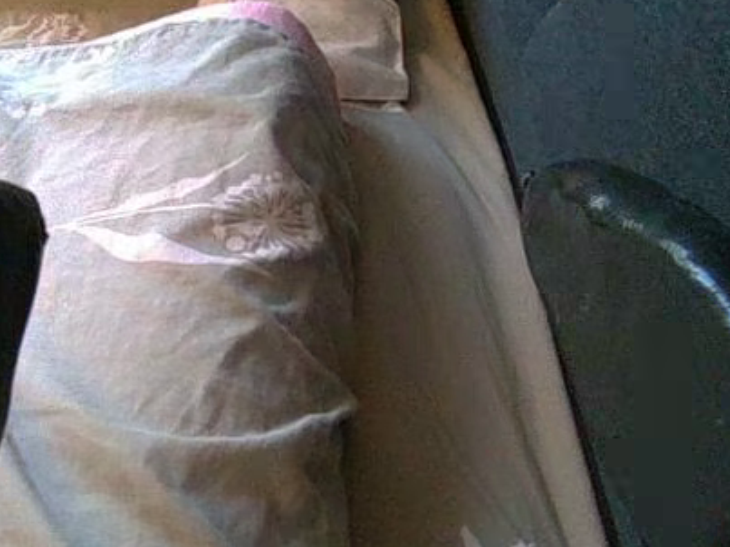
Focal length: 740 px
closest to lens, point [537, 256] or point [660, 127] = point [537, 256]
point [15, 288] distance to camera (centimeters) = 8.4
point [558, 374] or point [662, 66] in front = point [662, 66]
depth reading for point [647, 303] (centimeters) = 7.6
